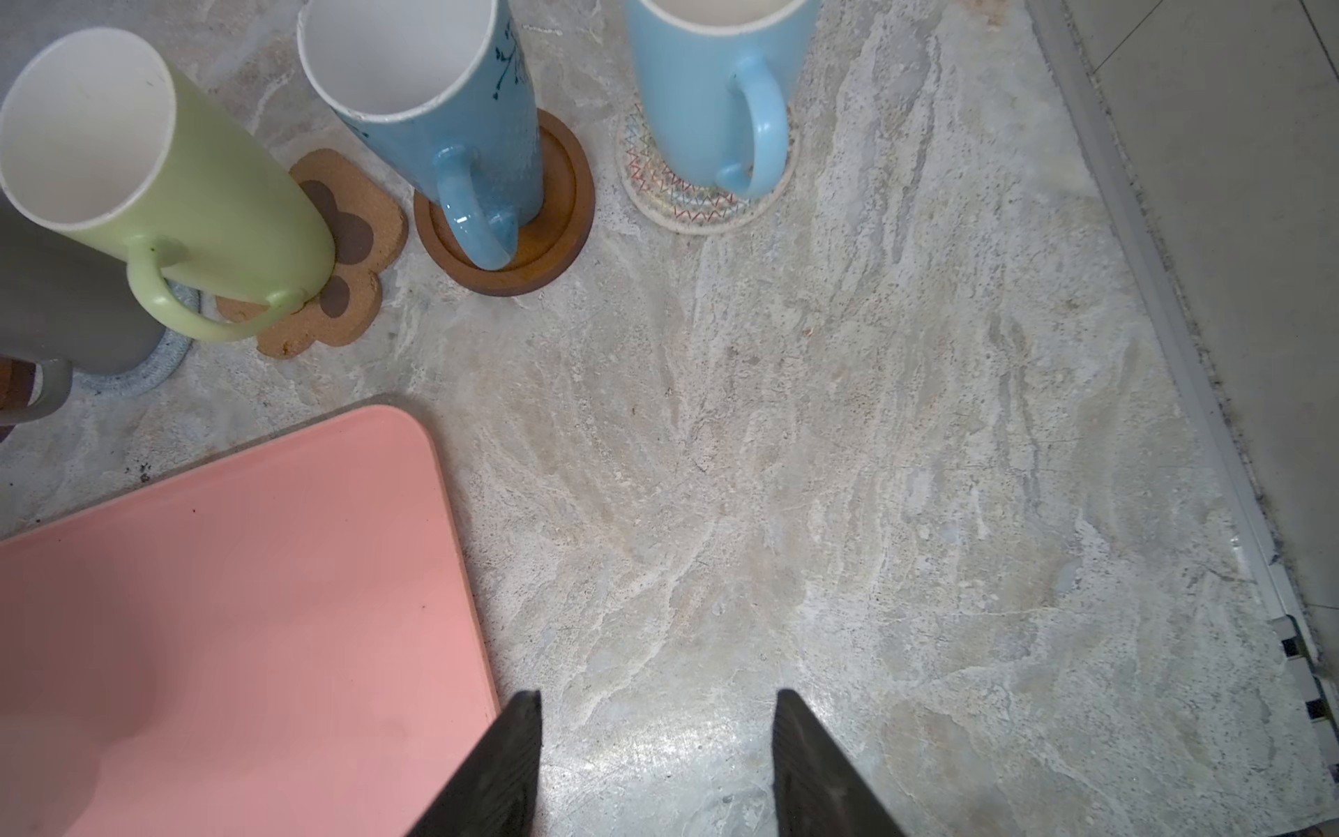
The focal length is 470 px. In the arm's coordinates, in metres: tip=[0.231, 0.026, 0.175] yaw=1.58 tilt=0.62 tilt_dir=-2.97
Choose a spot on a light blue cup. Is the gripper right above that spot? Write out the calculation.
Light blue cup: pixel (415, 68)
Where the gripper would land: (675, 596)
Error right in the picture ≈ -0.115 m
Error up in the picture ≈ 0.237 m
Picture right, in the arm's axes = (cos(yaw), sin(yaw)) = (cos(1.58), sin(1.58)) = (-0.009, 1.000)
Picture up, in the arm's axes = (-sin(yaw), cos(yaw)) = (-1.000, -0.009)
Move = error right × picture right + error up × picture up = -0.115 × (-0.009, 1.000) + 0.237 × (-1.000, -0.009) = (-0.236, -0.117) m
Target = tip + move = (0.231, 0.026) + (-0.236, -0.117) = (-0.005, -0.091) m
Length of the move = √((-0.236)² + (-0.117)²) = 0.263 m
Lined up (within 0.02 m)? 0.263 ≥ 0.02, so no
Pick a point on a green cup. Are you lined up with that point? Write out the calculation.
Green cup: pixel (220, 207)
Where the gripper would land: (675, 596)
Error right in the picture ≈ -0.197 m
Error up in the picture ≈ 0.171 m
Picture right, in the arm's axes = (cos(yaw), sin(yaw)) = (cos(1.58), sin(1.58)) = (-0.009, 1.000)
Picture up, in the arm's axes = (-sin(yaw), cos(yaw)) = (-1.000, -0.009)
Move = error right × picture right + error up × picture up = -0.197 × (-0.009, 1.000) + 0.171 × (-1.000, -0.009) = (-0.169, -0.199) m
Target = tip + move = (0.231, 0.026) + (-0.169, -0.199) = (0.062, -0.173) m
Length of the move = √((-0.169)² + (-0.199)²) = 0.261 m
Lined up (within 0.02 m)? 0.261 ≥ 0.02, so no
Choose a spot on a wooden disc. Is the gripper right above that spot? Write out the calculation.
Wooden disc: pixel (551, 239)
Where the gripper would land: (675, 596)
Error right in the picture ≈ -0.069 m
Error up in the picture ≈ 0.193 m
Picture right, in the arm's axes = (cos(yaw), sin(yaw)) = (cos(1.58), sin(1.58)) = (-0.009, 1.000)
Picture up, in the arm's axes = (-sin(yaw), cos(yaw)) = (-1.000, -0.009)
Move = error right × picture right + error up × picture up = -0.069 × (-0.009, 1.000) + 0.193 × (-1.000, -0.009) = (-0.192, -0.071) m
Target = tip + move = (0.231, 0.026) + (-0.192, -0.071) = (0.039, -0.045) m
Length of the move = √((-0.192)² + (-0.071)²) = 0.205 m
Lined up (within 0.02 m)? 0.205 ≥ 0.02, so no
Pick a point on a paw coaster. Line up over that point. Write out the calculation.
Paw coaster: pixel (365, 219)
Where the gripper would land: (675, 596)
Error right in the picture ≈ -0.189 m
Error up in the picture ≈ 0.214 m
Picture right, in the arm's axes = (cos(yaw), sin(yaw)) = (cos(1.58), sin(1.58)) = (-0.009, 1.000)
Picture up, in the arm's axes = (-sin(yaw), cos(yaw)) = (-1.000, -0.009)
Move = error right × picture right + error up × picture up = -0.189 × (-0.009, 1.000) + 0.214 × (-1.000, -0.009) = (-0.212, -0.191) m
Target = tip + move = (0.231, 0.026) + (-0.212, -0.191) = (0.019, -0.165) m
Length of the move = √((-0.212)² + (-0.191)²) = 0.285 m
Lined up already (within 0.02 m)? 0.285 ≥ 0.02, so no
